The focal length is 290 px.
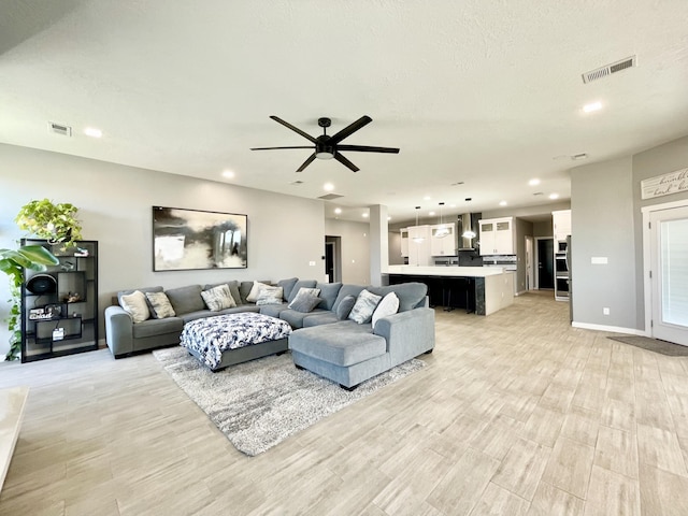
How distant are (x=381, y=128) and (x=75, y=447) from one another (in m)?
4.05

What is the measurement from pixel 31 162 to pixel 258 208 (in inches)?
137

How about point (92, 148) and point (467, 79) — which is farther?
point (92, 148)

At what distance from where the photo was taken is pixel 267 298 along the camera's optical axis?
18.3 feet

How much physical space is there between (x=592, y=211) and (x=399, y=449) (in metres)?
5.50

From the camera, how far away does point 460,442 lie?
2.09 m

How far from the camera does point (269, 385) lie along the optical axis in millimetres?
3066

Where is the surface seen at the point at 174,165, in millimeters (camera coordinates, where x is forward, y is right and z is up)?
(4859, -2803, 1540)

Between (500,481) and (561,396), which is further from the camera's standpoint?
(561,396)

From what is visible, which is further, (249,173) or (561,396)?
(249,173)

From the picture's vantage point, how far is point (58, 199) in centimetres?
431

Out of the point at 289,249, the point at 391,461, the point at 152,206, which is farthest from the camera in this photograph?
the point at 289,249

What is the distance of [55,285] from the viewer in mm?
4090

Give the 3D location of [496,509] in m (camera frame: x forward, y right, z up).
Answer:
(1.54, 0.80, -1.32)

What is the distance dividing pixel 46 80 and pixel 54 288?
9.45 ft

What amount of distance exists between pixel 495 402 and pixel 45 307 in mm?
5708

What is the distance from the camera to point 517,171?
5512 millimetres

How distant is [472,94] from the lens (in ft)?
9.41

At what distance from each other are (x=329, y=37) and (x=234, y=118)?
1.64 meters

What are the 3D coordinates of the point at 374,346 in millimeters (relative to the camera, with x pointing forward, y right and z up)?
(3094, 323, -935)

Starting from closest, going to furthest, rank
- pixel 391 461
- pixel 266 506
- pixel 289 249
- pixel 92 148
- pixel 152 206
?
pixel 266 506 < pixel 391 461 < pixel 92 148 < pixel 152 206 < pixel 289 249

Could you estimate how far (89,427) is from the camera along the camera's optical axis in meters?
2.37

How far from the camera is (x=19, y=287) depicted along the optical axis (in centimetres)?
395
